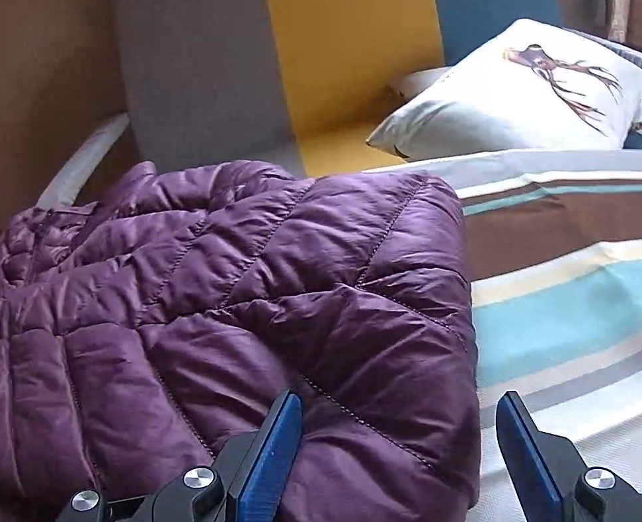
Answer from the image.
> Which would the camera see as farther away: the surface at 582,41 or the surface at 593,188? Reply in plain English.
Looking at the surface at 582,41 and the surface at 593,188, the one further back is the surface at 582,41.
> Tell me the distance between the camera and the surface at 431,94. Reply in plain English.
Relative to the camera, the surface at 431,94 sits at a depth of 22 in.
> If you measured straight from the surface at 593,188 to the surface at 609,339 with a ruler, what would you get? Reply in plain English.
Going straight from the surface at 593,188 to the surface at 609,339 covers 5 in.
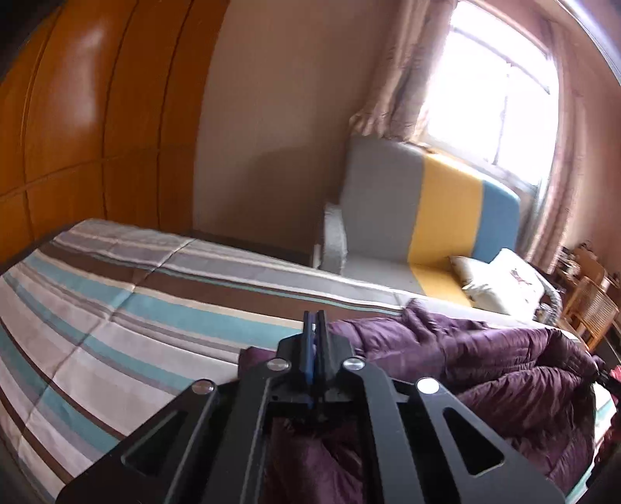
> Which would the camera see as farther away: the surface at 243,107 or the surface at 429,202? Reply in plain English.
Looking at the surface at 243,107 and the surface at 429,202, the one further back is the surface at 243,107.
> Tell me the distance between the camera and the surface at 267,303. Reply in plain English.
Relative to the camera, the surface at 267,303 sits at a depth of 14 in.
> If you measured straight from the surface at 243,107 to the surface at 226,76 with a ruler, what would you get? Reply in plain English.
Going straight from the surface at 243,107 to the surface at 226,76 covers 10 in.
